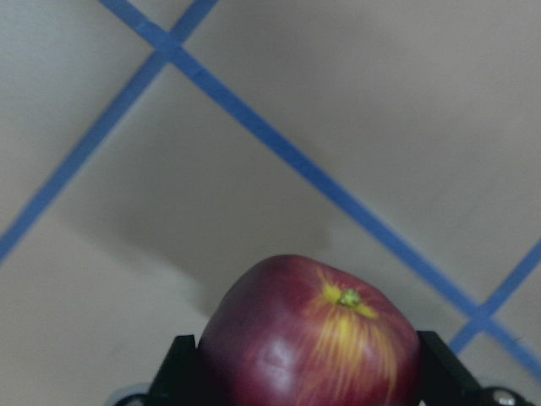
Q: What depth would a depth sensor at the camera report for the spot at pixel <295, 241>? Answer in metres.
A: 0.220m
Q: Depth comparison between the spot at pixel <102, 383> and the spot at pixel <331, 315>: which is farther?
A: the spot at pixel <102, 383>
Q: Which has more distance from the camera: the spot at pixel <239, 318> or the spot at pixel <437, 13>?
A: the spot at pixel <437, 13>
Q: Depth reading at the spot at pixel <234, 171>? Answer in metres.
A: 0.214m
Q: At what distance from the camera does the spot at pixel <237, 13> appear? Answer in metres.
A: 0.206m
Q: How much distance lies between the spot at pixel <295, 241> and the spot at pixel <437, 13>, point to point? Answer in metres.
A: 0.146m
